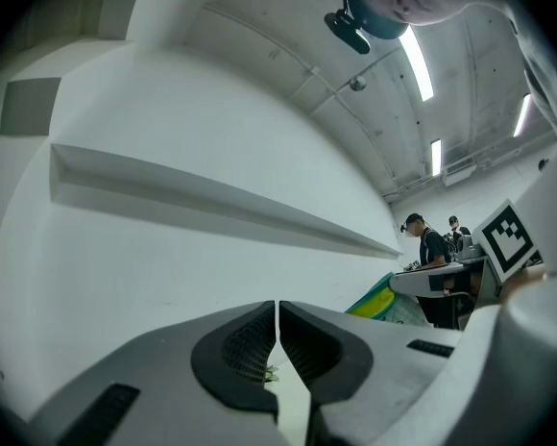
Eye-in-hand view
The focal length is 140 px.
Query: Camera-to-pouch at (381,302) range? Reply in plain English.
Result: The pouch at (381,302) is at a depth of 0.5 feet.
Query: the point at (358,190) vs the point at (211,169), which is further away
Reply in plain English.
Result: Of the point at (358,190) and the point at (211,169), the one sitting further away is the point at (358,190).
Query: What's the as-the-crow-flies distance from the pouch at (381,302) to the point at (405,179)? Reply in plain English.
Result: Measured point to point, the pouch at (381,302) and the point at (405,179) are 15.5 feet apart.
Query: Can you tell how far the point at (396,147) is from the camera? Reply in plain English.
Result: The distance between the lens and the point at (396,147) is 7.7 feet.
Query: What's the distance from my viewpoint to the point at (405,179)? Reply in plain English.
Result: The depth at the point at (405,179) is 10.5 feet.
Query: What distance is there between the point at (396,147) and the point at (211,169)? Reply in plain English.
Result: The point at (211,169) lies at a distance from the point at (396,147) of about 11.6 feet.
